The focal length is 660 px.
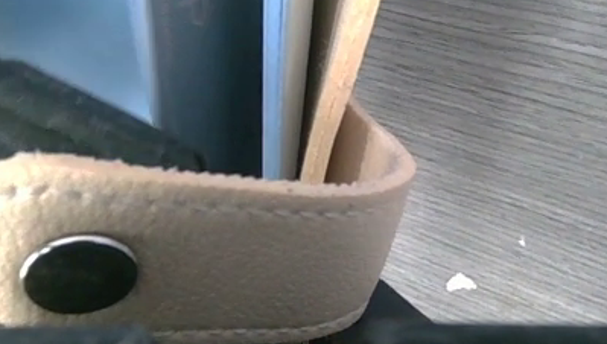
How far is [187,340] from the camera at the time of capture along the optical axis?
6.7cm

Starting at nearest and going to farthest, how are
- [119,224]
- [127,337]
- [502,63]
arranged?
1. [127,337]
2. [119,224]
3. [502,63]

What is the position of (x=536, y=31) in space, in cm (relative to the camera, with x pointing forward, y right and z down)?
(21.8, 7.8, -4.7)

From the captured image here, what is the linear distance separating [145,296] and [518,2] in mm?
193

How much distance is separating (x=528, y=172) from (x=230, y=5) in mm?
164

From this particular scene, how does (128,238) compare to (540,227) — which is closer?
(128,238)

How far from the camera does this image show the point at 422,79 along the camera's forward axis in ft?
0.778

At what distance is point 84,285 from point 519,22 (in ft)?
0.642

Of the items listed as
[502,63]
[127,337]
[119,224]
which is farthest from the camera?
[502,63]

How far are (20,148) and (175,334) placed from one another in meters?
0.033

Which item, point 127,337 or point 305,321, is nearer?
point 127,337

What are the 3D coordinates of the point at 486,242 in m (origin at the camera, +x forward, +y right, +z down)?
(0.234, 0.064, 0.025)

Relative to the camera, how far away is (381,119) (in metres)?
0.246

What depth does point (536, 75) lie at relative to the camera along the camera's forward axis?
0.220 meters

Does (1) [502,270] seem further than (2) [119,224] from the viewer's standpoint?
Yes

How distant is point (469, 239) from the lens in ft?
0.776

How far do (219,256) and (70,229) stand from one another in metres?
0.014

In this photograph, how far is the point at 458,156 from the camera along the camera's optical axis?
0.234 metres

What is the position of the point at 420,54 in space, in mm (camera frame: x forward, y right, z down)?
(236, 42, -43)

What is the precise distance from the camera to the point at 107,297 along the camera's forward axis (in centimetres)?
5.9

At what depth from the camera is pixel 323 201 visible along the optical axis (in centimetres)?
6.3

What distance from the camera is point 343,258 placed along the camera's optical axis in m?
0.068
